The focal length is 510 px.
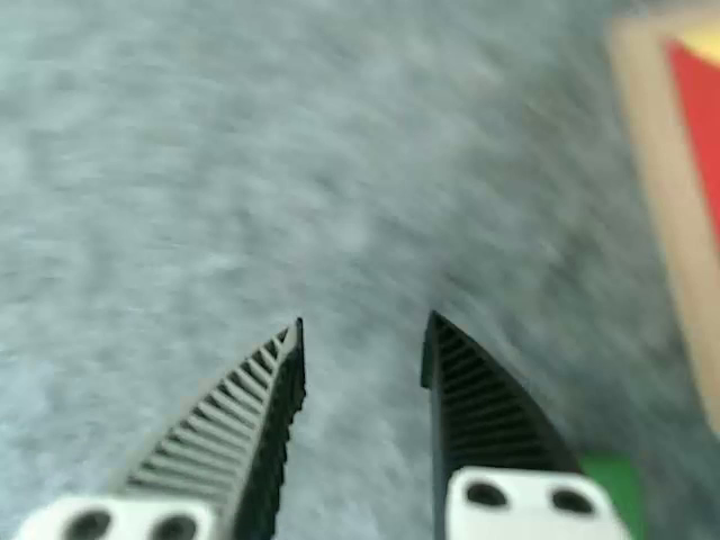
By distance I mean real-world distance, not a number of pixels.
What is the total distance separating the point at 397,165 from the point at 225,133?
59mm

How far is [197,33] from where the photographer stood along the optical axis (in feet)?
0.570

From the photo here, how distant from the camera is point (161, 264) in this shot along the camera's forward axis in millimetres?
169

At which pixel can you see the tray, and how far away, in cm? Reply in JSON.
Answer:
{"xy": [653, 147], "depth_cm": 13.6}

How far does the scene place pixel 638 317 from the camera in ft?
0.464

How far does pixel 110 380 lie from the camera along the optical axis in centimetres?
17.0

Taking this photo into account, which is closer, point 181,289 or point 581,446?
point 581,446

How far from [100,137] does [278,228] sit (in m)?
0.073

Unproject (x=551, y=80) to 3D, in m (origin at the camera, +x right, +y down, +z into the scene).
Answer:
(0.057, -0.056, 0.151)

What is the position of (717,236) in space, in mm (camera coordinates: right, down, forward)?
(92, -9, 131)

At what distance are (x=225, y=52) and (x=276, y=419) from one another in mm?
129

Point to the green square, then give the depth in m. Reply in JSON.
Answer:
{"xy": [613, 485], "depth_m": 0.134}

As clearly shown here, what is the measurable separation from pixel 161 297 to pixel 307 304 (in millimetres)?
50

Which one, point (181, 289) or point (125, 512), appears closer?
point (125, 512)

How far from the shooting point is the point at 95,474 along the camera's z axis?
0.169m

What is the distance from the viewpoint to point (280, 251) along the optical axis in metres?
0.162

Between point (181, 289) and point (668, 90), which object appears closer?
point (668, 90)

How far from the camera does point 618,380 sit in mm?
142

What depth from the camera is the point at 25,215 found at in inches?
7.08
